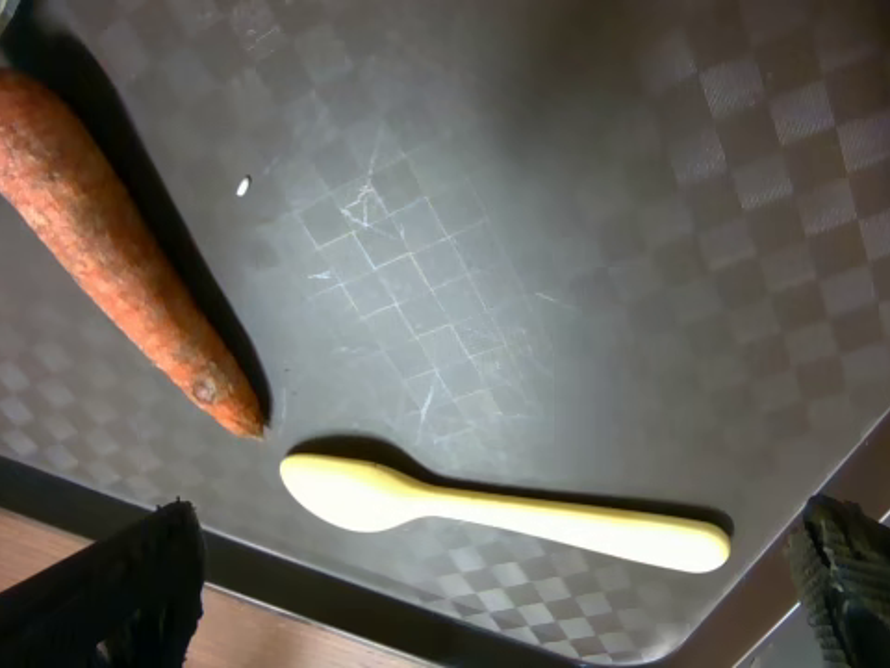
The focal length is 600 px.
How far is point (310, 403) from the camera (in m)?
0.21
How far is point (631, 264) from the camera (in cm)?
16.6
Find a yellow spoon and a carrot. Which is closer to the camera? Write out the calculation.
Yellow spoon: pixel (355, 492), depth ~ 21.5 cm
Carrot: pixel (38, 156), depth ~ 15.1 cm
Depths: 15.1 < 21.5
Closer: carrot
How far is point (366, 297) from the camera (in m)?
0.18
